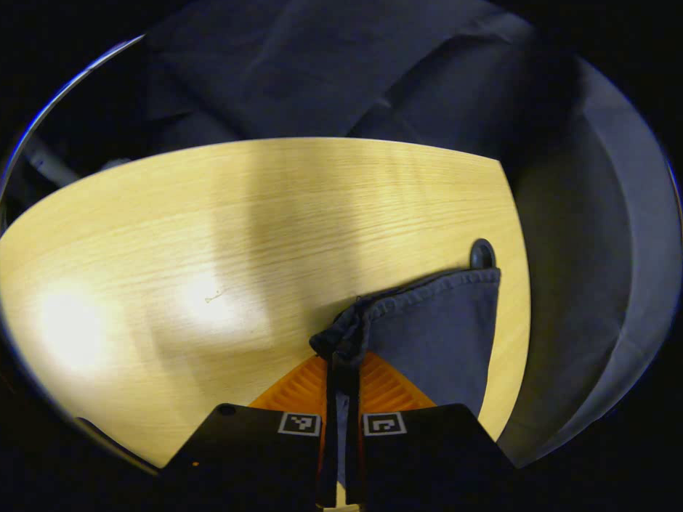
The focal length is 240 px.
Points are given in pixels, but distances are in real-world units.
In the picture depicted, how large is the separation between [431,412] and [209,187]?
16.9cm

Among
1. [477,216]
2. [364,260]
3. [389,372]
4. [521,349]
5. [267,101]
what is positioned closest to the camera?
[389,372]

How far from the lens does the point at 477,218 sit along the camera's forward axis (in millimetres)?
215

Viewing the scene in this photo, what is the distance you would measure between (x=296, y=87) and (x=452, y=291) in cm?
52.3

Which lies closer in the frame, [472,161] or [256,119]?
[472,161]

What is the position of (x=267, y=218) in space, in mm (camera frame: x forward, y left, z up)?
(135, 45, 26)

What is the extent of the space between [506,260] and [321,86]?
49.2 cm

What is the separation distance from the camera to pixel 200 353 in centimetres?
11.4

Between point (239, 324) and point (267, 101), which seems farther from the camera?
point (267, 101)

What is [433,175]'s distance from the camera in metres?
0.190

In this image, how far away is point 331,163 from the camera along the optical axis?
0.152m

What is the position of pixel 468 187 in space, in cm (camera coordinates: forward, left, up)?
(21.1, -13.4, 8.3)

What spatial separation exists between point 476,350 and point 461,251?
0.114m

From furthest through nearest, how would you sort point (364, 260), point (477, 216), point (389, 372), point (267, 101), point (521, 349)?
point (267, 101)
point (521, 349)
point (477, 216)
point (364, 260)
point (389, 372)

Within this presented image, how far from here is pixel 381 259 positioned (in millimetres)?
165

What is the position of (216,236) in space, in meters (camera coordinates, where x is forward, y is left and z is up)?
(0.123, 0.074, 0.013)

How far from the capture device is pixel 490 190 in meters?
0.232

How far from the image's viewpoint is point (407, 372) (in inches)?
5.90

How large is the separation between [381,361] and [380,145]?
0.178 metres

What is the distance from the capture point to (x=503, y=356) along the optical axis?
0.247 metres

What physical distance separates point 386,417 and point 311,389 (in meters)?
0.042

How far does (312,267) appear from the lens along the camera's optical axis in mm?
145

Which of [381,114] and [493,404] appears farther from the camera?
[381,114]
